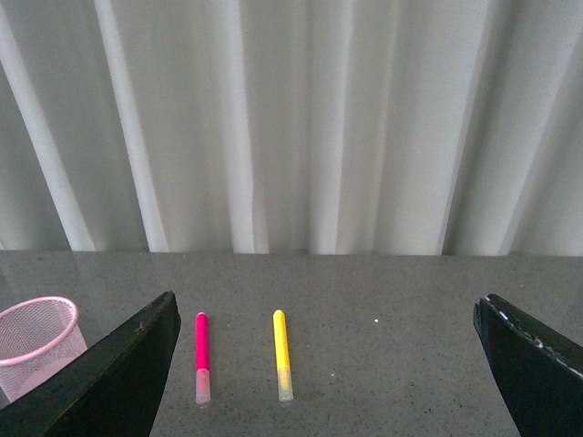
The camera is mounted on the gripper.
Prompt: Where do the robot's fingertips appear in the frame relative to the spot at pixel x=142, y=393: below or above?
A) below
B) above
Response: B) above

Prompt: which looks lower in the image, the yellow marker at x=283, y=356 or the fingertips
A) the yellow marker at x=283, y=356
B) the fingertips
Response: A) the yellow marker at x=283, y=356

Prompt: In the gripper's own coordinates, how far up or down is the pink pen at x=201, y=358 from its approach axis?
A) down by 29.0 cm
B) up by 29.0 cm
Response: A) down by 29.0 cm

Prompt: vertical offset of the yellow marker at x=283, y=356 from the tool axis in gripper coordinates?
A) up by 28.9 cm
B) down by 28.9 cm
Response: B) down by 28.9 cm

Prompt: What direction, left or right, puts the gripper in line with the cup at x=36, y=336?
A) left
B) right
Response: A) left

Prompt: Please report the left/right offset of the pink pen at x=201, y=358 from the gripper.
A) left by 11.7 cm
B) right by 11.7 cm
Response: A) left by 11.7 cm

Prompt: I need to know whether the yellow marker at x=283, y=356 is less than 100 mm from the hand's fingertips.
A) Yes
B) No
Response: B) No

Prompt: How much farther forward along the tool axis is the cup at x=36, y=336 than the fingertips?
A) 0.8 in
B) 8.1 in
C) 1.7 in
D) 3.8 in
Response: B) 8.1 in

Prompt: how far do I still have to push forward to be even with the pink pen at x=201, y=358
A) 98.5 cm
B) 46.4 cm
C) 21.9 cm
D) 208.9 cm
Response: C) 21.9 cm

